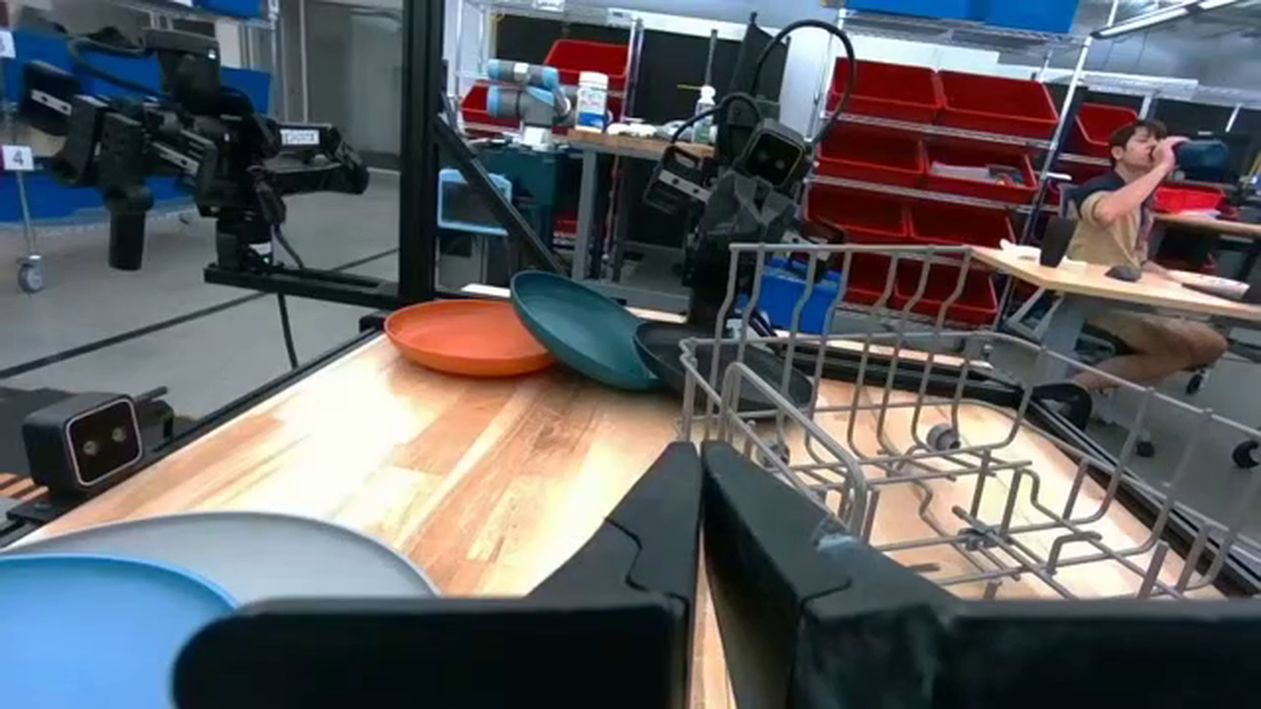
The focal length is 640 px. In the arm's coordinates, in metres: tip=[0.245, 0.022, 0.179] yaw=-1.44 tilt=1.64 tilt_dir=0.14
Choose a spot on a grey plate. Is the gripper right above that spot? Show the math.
Grey plate: pixel (272, 554)
Where the gripper would land: below the image
Offset right in the image ~ -0.190 m
Offset up in the image ~ 0.207 m
Image right, in the arm's axes = (cos(yaw), sin(yaw)) = (cos(-1.44), sin(-1.44)) = (0.130, -0.991)
Image up, in the arm's axes = (-sin(yaw), cos(yaw)) = (0.991, 0.130)
Move = offset right * image right + offset up * image up = -0.190 * (0.130, -0.991) + 0.207 * (0.991, 0.130) = (0.180, 0.215) m
New position = tip + move = (0.245, 0.022) + (0.180, 0.215) = (0.425, 0.237) m
Distance to move = sqrt(0.180**2 + 0.215**2) = 0.280 m
Lined up (within 0.02 m)? 0.280 >= 0.02, so no
